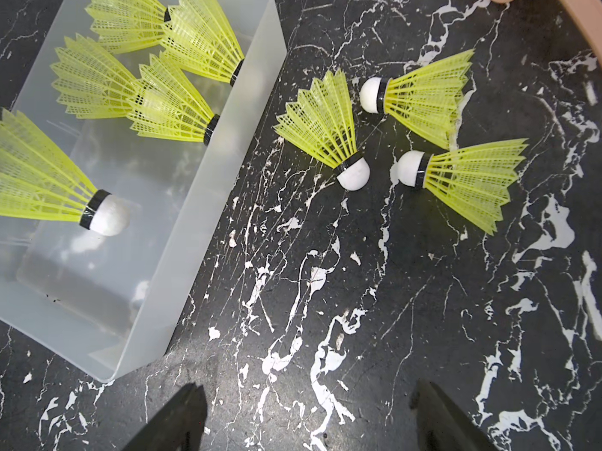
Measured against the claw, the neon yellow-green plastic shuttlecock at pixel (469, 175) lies right.
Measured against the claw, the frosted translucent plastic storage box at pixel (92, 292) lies left.
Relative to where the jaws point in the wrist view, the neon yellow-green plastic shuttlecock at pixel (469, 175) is 35mm up.
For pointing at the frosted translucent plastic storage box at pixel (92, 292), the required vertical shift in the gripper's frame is down.
